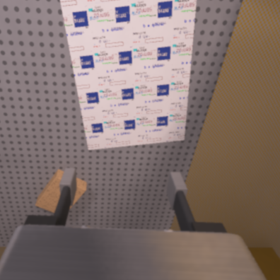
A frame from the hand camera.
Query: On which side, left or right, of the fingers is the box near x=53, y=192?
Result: Left.
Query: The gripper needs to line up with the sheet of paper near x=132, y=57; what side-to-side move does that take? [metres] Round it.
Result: Right: 0.02 m.
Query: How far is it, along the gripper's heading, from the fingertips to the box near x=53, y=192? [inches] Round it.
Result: Approx. 11 in.
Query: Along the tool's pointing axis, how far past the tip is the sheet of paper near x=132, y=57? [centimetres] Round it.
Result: Approx. 28 cm.
